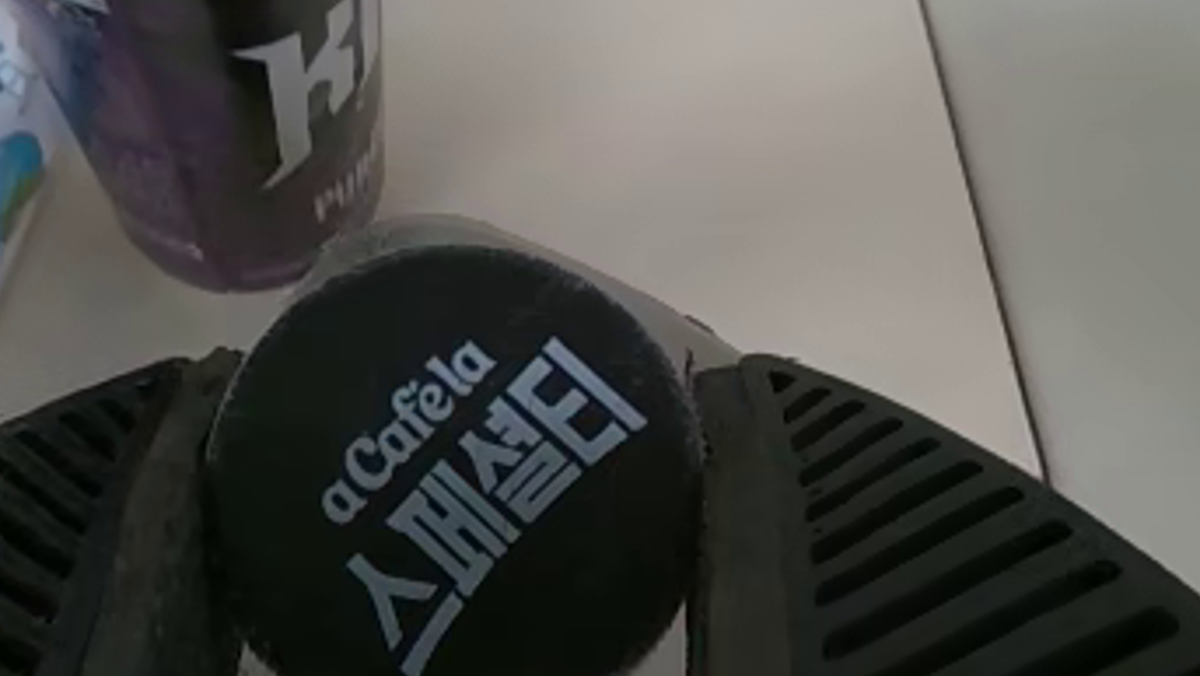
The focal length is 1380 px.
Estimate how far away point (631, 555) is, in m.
0.101
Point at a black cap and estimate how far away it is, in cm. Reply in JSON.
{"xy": [460, 453], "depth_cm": 10.0}
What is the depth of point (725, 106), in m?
0.310
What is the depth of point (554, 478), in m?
0.100
